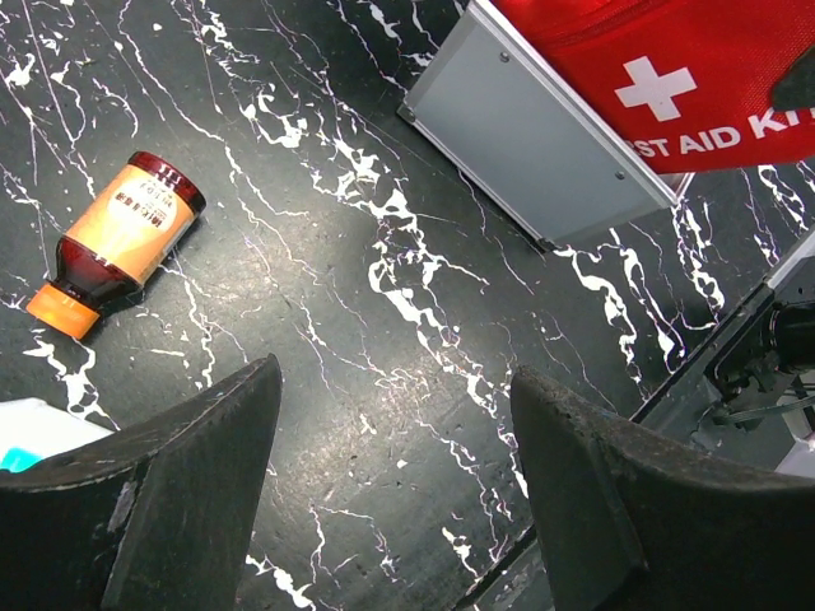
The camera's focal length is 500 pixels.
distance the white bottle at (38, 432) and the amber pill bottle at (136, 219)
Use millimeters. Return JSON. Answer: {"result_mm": 109}
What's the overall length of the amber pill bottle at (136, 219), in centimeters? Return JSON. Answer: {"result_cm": 9.7}
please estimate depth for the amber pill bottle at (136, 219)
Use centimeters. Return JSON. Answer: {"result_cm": 24.9}
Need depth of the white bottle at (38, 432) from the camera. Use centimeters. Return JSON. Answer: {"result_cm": 22.7}
